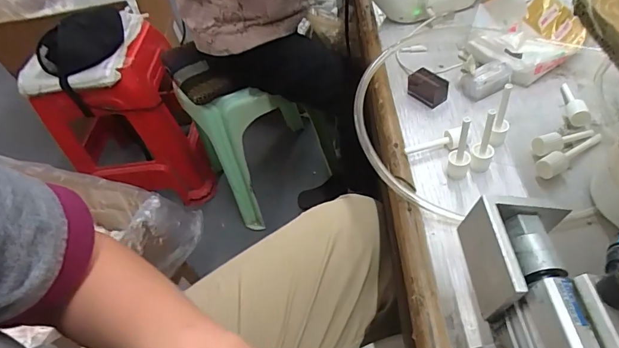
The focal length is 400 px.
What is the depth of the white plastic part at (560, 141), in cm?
36.9
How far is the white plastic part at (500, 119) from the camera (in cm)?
36.1
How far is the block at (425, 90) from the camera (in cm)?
43.0
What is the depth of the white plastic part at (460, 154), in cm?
34.1
